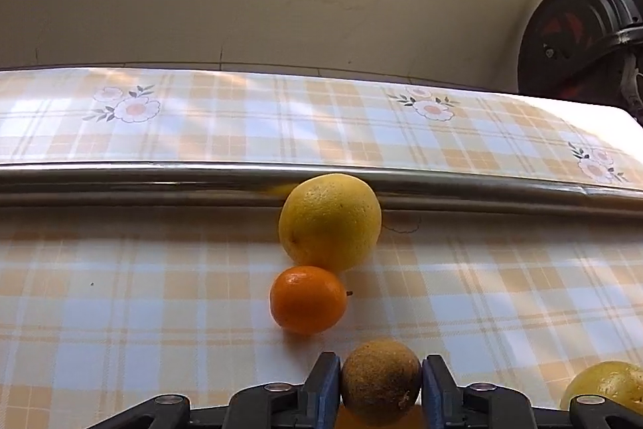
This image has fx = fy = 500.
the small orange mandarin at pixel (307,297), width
3.9 centimetres
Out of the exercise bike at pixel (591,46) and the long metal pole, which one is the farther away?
the exercise bike
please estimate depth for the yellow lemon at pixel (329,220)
26.0 centimetres
